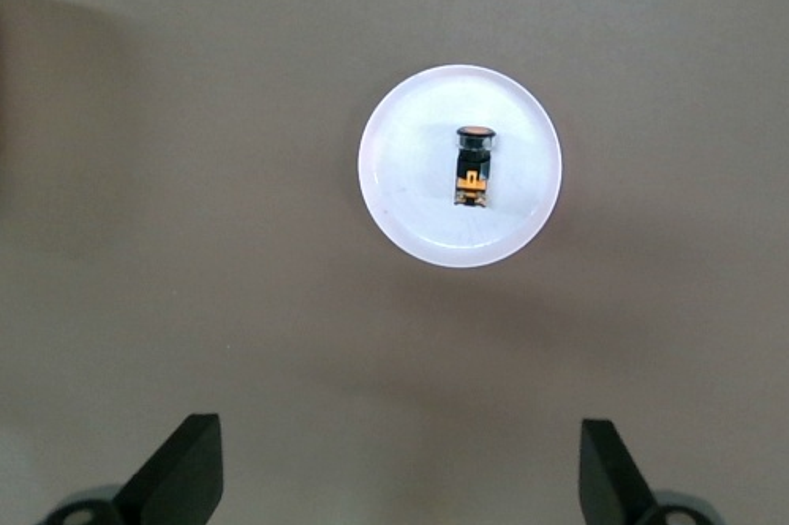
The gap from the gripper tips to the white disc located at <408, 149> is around 0.425m.
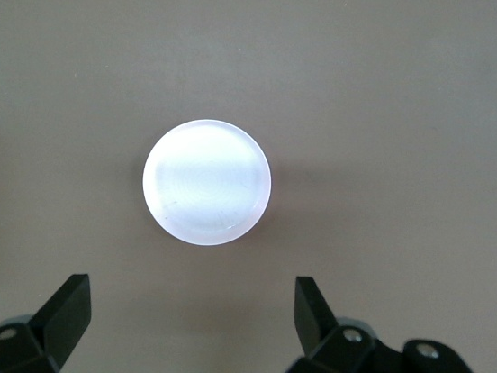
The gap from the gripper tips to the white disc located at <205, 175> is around 0.354m.
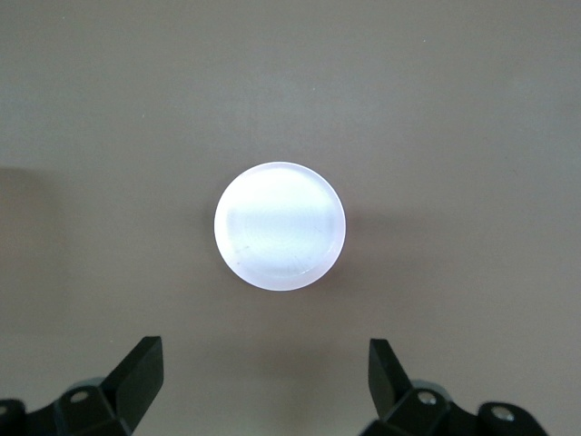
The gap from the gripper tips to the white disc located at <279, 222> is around 0.349m.
